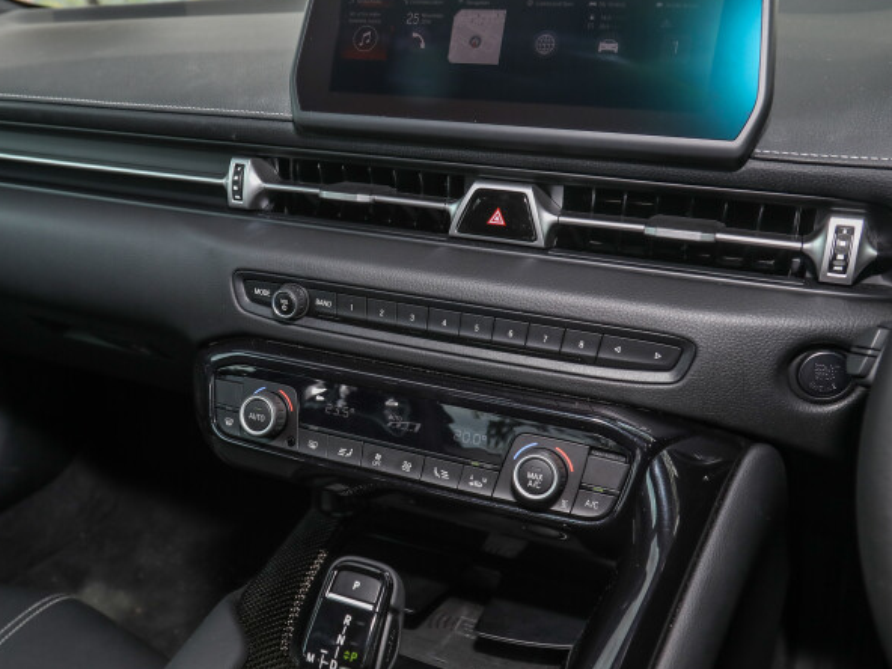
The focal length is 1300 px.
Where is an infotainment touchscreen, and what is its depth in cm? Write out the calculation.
Location: (543, 38)
Edges: (303, 38), (769, 38)
Size in pixels = 769 − 303 = 466 px
Physical size ≈ 22.9 cm
Distance from the camera = focal length × physical size ÷ size in pixels = 1300 × 22.9 ÷ 466 = 63.9 cm
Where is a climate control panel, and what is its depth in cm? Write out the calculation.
Location: (421, 437)
Edges: (210, 392), (629, 482)
Size in pixels = √((629 − 210)² + (482 − 392)²) = 429 px
Physical size ≈ 22.7 cm
Distance from the camera = focal length × physical size ÷ size in pixels = 1300 × 22.7 ÷ 429 = 68.8 cm
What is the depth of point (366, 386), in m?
0.70
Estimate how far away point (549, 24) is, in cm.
63.8
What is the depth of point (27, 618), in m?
0.74
